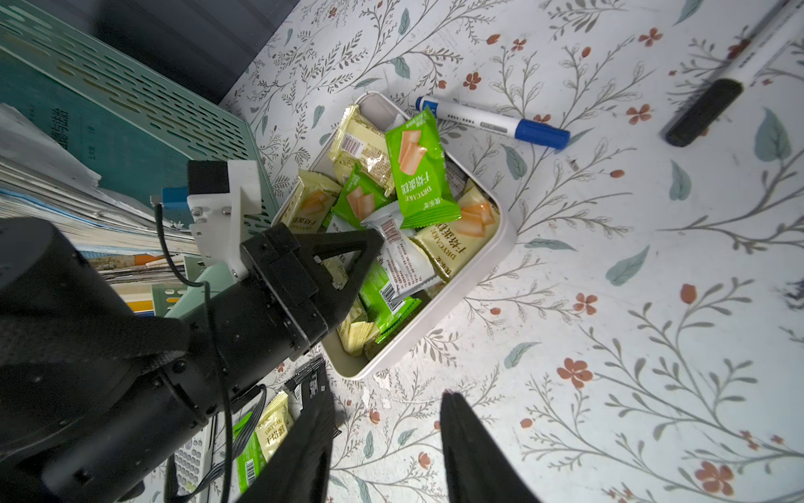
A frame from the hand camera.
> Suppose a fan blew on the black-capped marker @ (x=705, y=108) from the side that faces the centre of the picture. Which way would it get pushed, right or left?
right
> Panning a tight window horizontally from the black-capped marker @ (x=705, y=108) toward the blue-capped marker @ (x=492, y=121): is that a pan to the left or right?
left
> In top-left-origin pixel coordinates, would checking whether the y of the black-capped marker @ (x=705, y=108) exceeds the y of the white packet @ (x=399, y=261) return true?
no
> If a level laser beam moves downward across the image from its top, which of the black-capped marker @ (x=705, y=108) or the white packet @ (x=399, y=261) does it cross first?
the black-capped marker
